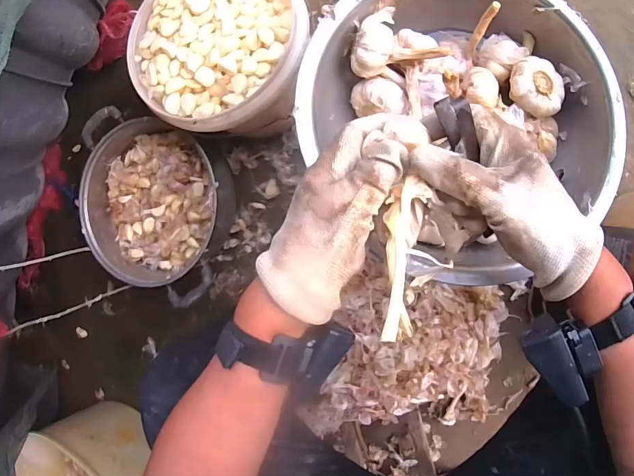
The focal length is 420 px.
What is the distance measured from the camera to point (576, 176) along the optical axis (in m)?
0.368

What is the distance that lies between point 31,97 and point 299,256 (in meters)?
0.459

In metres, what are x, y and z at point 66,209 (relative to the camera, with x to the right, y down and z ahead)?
(-0.587, -0.065, 0.862)

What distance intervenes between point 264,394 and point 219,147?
579 millimetres

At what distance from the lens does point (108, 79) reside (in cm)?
82.0

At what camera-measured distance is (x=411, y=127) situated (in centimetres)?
27.3

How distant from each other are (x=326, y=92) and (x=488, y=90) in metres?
0.160

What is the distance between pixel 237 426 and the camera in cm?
27.7

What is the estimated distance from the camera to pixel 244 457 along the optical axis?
0.933 feet

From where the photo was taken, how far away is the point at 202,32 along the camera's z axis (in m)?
0.513

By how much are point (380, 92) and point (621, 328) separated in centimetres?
29.9

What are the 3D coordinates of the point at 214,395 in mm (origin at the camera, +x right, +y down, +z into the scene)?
(-71, 110, 275)

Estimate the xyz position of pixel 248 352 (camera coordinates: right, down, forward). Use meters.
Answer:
(-0.045, 0.076, 0.271)

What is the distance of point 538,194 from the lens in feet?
0.753

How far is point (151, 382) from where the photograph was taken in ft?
1.129

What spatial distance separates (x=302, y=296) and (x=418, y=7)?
0.340 m

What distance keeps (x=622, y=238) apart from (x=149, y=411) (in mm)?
681

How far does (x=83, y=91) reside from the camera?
2.716 feet
